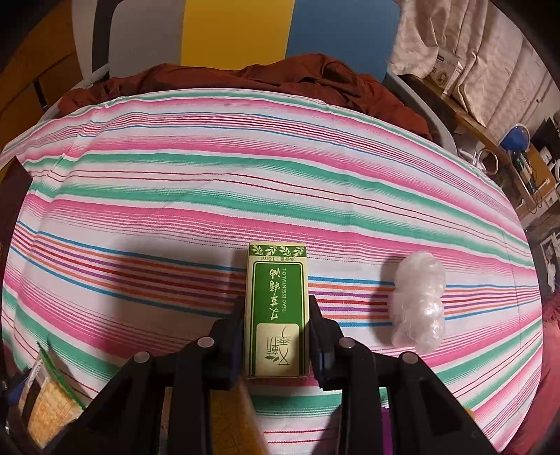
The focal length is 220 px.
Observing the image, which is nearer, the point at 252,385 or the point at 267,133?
the point at 252,385

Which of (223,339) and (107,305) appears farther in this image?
(107,305)

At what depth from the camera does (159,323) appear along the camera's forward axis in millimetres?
112

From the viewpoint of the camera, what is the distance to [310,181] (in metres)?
0.179

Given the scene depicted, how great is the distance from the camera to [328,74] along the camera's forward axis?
1.124 feet

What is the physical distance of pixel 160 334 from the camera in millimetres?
109

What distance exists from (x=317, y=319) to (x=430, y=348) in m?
0.081

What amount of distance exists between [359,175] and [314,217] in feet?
0.250

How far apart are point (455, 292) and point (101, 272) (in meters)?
0.305

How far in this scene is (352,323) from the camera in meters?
0.130

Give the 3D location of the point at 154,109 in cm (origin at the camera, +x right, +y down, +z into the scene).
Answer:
(-15.9, -17.7, 20.8)

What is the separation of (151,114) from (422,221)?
0.339 metres

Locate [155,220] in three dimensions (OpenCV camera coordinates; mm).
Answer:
(-90, -18, 142)

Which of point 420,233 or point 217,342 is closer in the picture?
point 217,342

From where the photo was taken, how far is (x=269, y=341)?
9.4 cm

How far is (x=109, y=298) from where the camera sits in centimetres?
11.1

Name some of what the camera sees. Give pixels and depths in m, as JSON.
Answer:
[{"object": "small green essential-oil box", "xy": [277, 280], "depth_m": 0.107}, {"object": "brown cloth", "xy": [280, 81], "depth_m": 0.310}]

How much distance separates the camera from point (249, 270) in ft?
0.357
